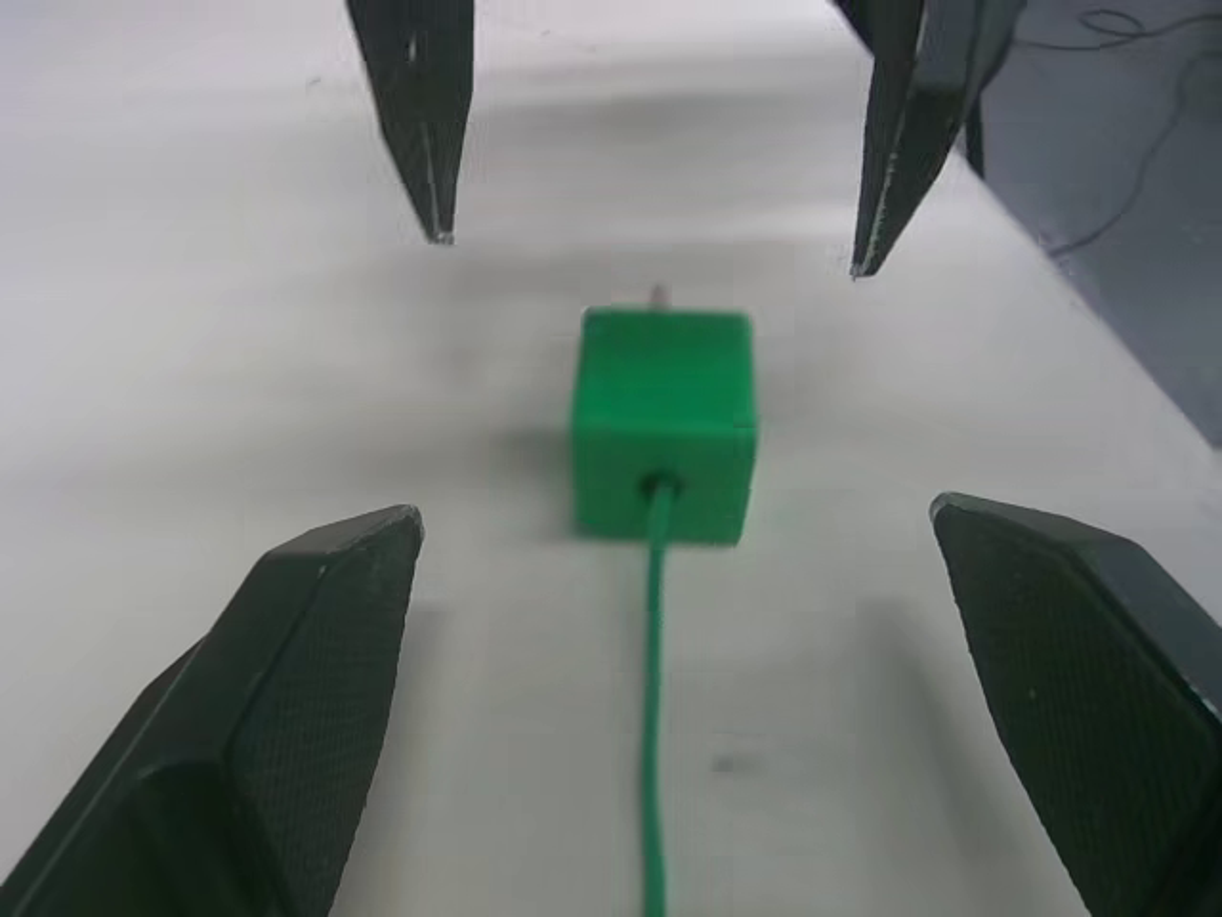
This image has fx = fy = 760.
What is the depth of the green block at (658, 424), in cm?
11.3
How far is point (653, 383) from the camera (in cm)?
11.7
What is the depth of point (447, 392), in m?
0.153
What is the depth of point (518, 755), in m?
0.103
